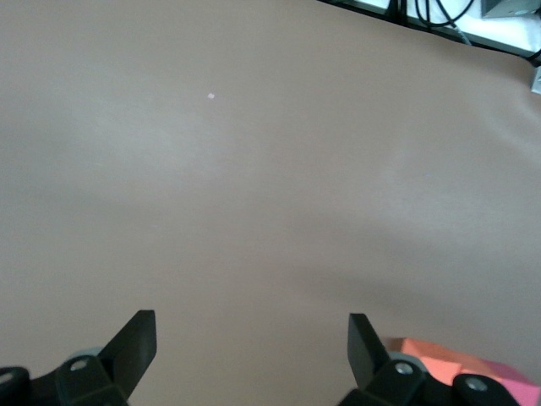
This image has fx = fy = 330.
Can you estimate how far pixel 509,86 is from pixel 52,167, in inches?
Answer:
28.9 inches
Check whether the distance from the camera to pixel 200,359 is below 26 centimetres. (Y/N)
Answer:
N
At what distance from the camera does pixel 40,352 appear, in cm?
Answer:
53.3 centimetres
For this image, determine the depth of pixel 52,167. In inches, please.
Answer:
20.2 inches
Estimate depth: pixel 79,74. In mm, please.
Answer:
504 millimetres
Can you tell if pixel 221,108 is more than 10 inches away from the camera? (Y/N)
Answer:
Y
